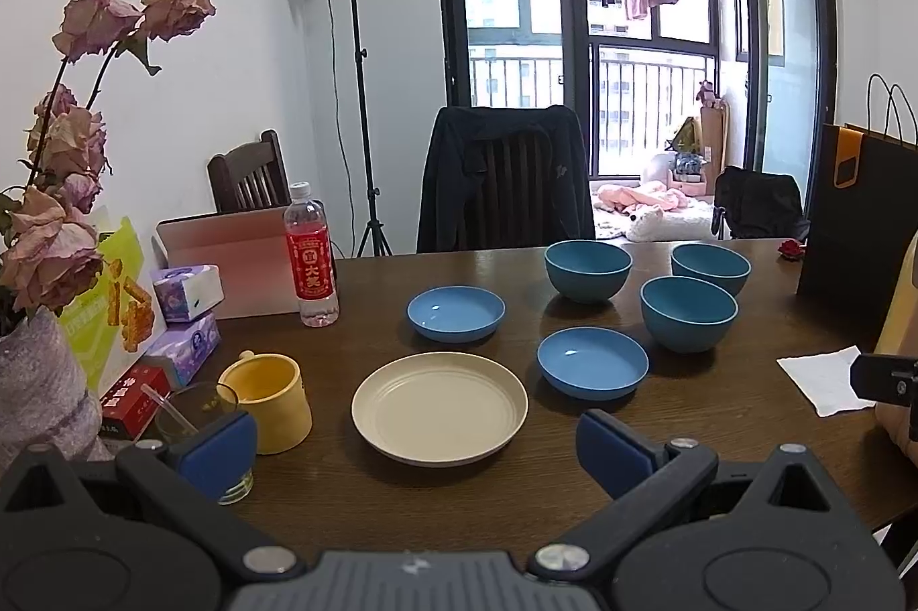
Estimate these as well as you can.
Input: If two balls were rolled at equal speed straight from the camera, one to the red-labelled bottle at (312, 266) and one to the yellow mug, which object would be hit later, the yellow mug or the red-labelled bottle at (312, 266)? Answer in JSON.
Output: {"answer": "the red-labelled bottle"}
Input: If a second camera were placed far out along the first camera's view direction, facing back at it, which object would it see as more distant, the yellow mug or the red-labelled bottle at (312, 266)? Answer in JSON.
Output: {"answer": "the yellow mug"}
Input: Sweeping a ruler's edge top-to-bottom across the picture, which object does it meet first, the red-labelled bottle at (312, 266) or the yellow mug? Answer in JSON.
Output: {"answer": "the red-labelled bottle"}
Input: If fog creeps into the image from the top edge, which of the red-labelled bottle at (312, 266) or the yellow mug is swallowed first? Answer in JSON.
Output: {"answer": "the red-labelled bottle"}
